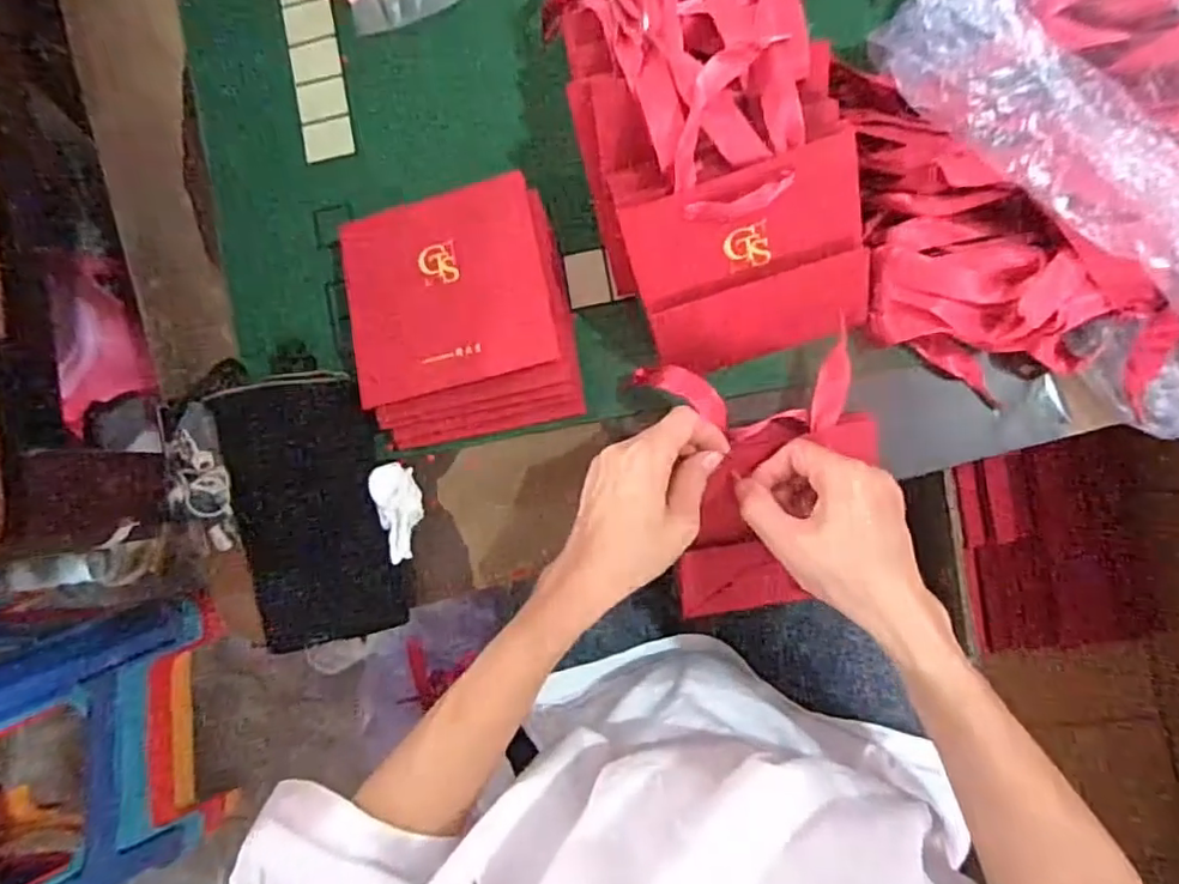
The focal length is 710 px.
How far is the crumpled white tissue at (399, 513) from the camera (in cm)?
51.4
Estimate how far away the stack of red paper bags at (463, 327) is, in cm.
50.0
